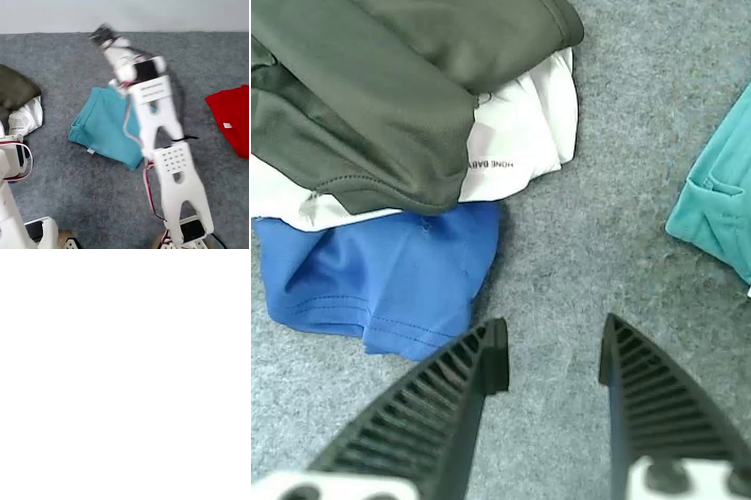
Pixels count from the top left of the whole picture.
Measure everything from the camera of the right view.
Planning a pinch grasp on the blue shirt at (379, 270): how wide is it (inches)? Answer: Roughly 2.8 in
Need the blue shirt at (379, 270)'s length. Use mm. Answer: Roughly 121 mm
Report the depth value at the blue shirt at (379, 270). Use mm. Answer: Roughly 253 mm
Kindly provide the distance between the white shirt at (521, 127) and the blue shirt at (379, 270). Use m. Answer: Roughly 0.111 m
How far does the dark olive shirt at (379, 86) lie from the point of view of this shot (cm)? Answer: Roughly 22.9 cm
